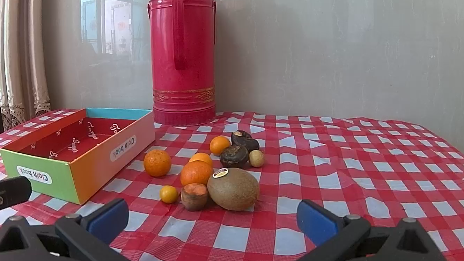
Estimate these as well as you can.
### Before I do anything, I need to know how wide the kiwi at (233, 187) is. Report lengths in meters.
0.053 meters.

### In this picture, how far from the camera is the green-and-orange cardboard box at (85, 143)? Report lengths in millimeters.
455 millimeters.

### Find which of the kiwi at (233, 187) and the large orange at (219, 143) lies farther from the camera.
The large orange.

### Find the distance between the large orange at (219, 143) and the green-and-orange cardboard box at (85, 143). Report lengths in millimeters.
261 millimeters.

